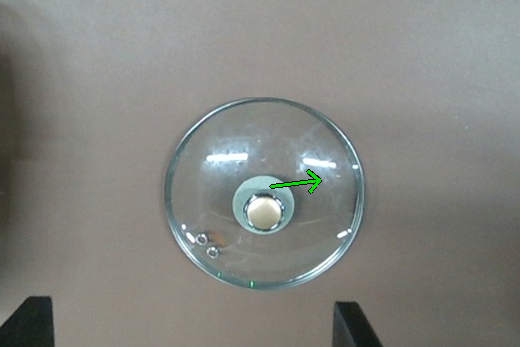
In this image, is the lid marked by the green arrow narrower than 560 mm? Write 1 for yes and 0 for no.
1
